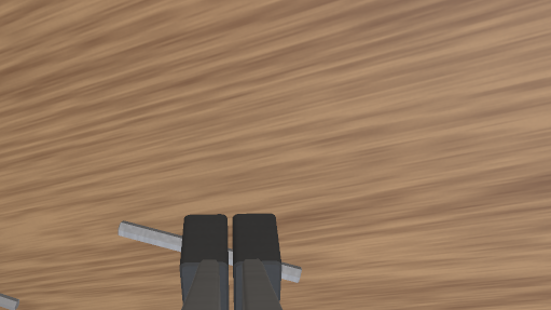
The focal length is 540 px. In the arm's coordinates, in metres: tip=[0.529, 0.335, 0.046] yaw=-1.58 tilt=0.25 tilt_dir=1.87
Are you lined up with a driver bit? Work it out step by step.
Driver bit: pixel (176, 241)
Going straight down, the gripper lands at: (253, 163)
Gap right in the picture: about -0.023 m
Gap up in the picture: about -0.030 m
Picture right, in the arm's axes = (cos(yaw), sin(yaw)) = (cos(-1.58), sin(-1.58)) = (-0.009, -1.000)
Picture up, in the arm's axes = (-sin(yaw), cos(yaw)) = (1.000, -0.009)
Move = gap right * picture right + gap up * picture up = -0.023 * (-0.009, -1.000) + (-0.030) * (1.000, -0.009) = (-0.030, 0.023) m
Target = tip + move = (0.529, 0.335) + (-0.030, 0.023) = (0.499, 0.358) m
Length of the move = sqrt((-0.030)^2 + 0.023^2) = 0.038 m
Lined up (within 0.02 m)? 0.038 >= 0.02, so no
